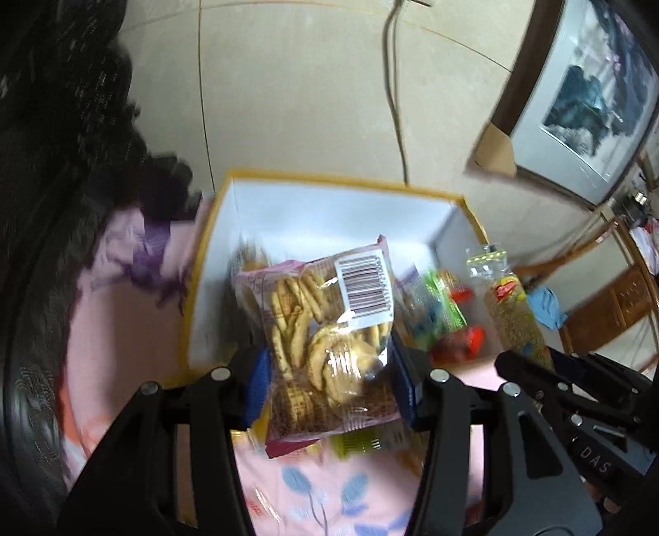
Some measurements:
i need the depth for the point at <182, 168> I'd estimate 307 mm.
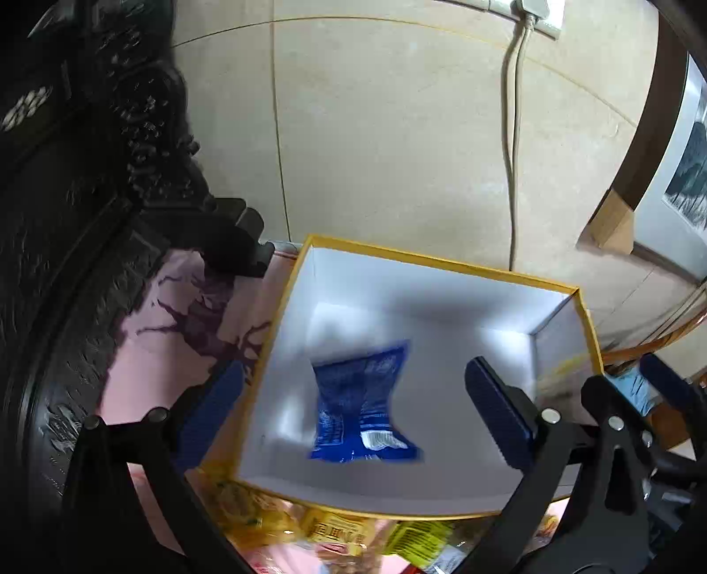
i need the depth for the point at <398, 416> I'd estimate 269 mm.
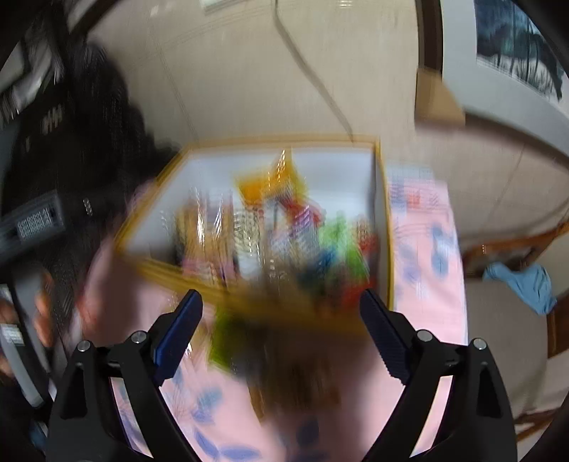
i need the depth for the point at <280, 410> I'd estimate 190 mm.
